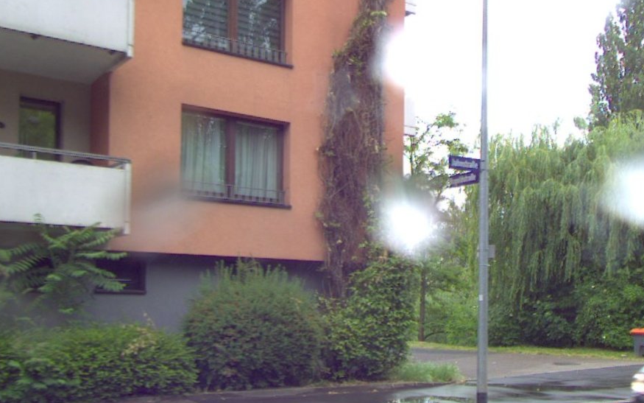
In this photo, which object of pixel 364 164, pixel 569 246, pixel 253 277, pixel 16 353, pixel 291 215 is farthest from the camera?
pixel 569 246

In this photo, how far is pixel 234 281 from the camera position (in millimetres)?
12240

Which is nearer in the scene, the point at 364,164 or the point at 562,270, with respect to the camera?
the point at 364,164

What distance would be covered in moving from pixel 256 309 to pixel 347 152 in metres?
4.57

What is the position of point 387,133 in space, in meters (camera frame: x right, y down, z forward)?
(1.44, -1.42, 16.36)

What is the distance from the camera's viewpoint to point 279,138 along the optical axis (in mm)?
14971

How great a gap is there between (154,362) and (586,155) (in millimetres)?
20389

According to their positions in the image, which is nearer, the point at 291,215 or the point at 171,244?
the point at 171,244

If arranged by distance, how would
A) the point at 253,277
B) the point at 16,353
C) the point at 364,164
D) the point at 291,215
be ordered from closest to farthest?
1. the point at 16,353
2. the point at 253,277
3. the point at 291,215
4. the point at 364,164

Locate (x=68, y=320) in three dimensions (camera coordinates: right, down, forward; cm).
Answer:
(-437, 194, 1218)

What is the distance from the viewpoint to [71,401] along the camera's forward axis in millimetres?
9990

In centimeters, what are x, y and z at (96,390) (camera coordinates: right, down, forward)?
(-332, 264, 1026)

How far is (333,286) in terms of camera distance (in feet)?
49.6

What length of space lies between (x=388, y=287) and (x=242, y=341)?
313 cm

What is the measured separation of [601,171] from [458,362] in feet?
29.2

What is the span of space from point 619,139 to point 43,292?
20923 millimetres

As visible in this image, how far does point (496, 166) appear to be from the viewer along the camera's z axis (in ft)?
87.8

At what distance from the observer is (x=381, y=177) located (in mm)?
15668

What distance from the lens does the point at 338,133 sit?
1529 cm

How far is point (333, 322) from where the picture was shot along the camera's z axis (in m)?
13.1

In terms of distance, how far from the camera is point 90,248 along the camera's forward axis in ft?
36.9

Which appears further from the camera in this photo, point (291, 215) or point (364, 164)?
point (364, 164)

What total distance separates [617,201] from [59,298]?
721 inches
